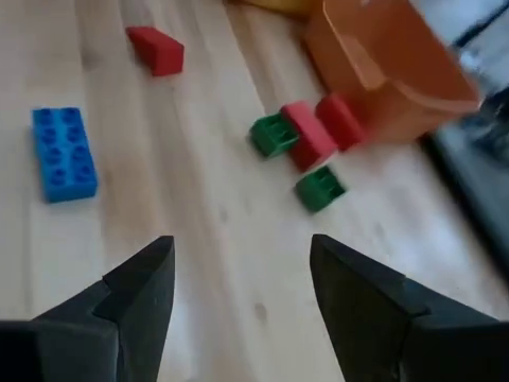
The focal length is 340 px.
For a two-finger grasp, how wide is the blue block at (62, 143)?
From the image, the width of the blue block at (62, 143) is estimated at 3.1 cm.
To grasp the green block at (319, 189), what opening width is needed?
Edge to edge, the green block at (319, 189) spans 3.8 cm.
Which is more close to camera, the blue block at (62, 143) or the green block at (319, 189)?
The blue block at (62, 143) and the green block at (319, 189) differ in depth, and the closer of them is the blue block.
